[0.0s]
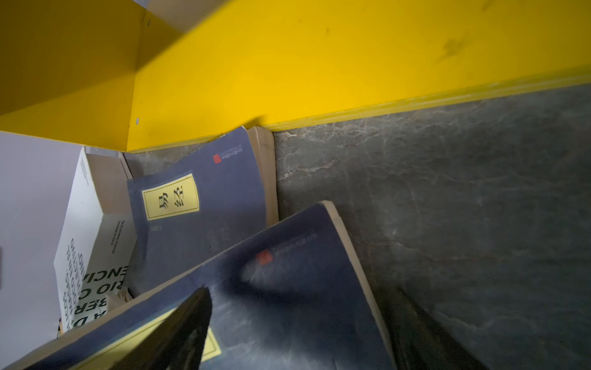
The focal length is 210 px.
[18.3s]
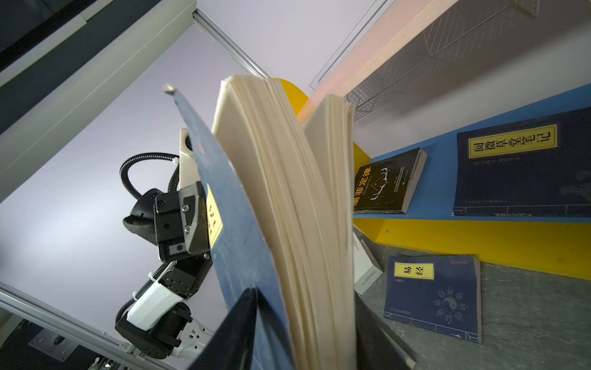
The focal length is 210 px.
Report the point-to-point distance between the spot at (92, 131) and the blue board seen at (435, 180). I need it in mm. Roughly 999 mm.
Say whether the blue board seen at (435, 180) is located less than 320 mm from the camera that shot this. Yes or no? no
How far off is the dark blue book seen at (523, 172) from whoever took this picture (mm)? Depth: 267 mm.
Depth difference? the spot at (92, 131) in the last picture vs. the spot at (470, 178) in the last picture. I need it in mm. Roughly 391 mm farther from the camera.
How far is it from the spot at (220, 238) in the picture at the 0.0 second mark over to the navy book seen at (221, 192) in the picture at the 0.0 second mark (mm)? It comes to 32 mm.
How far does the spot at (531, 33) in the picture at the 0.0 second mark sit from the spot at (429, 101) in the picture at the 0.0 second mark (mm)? Somewhere around 32 mm.
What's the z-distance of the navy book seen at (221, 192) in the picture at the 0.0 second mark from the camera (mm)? 156 mm or so.
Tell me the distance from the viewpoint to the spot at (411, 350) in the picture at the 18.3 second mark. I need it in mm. About 412 mm from the camera.
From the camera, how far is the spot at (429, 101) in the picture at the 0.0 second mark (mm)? 87 mm from the camera.
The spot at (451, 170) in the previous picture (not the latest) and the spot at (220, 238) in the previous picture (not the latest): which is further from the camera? The spot at (220, 238) in the previous picture (not the latest), it's more distant.
